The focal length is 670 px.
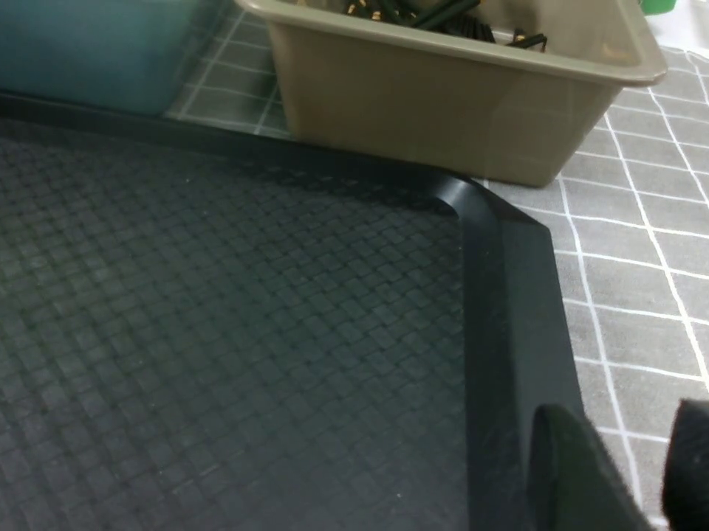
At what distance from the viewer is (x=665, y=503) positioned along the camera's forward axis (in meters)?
0.11

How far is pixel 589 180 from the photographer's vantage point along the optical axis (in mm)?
425

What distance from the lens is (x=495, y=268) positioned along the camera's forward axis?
1.006 ft

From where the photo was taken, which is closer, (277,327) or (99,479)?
(99,479)

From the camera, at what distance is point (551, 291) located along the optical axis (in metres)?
0.29

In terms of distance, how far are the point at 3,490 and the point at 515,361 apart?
18.4 centimetres

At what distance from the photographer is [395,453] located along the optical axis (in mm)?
249

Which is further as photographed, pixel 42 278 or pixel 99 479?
pixel 42 278

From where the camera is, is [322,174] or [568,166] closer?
[322,174]

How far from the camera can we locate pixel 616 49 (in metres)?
0.38

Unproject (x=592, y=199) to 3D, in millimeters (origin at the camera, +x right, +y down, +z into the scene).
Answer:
(147, -41, 408)

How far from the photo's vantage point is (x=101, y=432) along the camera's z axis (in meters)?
0.24

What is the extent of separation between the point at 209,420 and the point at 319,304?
0.247ft

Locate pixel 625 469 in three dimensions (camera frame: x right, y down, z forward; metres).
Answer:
(0.108, 0.082, 0.262)

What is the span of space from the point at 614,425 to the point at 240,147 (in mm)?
243

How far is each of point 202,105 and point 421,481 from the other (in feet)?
0.94

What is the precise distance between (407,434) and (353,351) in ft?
0.15

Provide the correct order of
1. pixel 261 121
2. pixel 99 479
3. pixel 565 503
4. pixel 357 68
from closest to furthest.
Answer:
pixel 565 503 → pixel 99 479 → pixel 357 68 → pixel 261 121

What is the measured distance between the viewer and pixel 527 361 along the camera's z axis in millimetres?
259

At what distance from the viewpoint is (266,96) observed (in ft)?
1.47

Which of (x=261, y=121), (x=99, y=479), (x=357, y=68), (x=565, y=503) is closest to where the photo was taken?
(x=565, y=503)

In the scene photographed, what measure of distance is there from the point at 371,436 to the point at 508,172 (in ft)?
0.69

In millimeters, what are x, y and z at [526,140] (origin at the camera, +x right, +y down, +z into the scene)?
(97, -70, 374)
